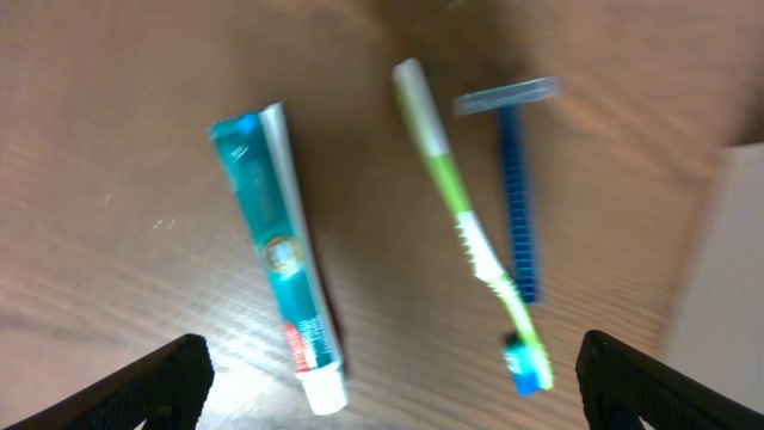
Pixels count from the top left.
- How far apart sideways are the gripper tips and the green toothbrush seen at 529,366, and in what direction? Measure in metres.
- The sideways correction needed to align the end effector with the green toothbrush seen at 529,366 is 0.077 metres right.
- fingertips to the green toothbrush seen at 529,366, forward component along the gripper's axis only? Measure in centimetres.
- The gripper's remaining advance to be level with the green toothbrush seen at 529,366 is 7.9 centimetres.
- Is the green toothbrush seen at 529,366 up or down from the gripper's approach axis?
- To aim directly at the green toothbrush seen at 529,366, the end effector must shift, in its own frame, down.
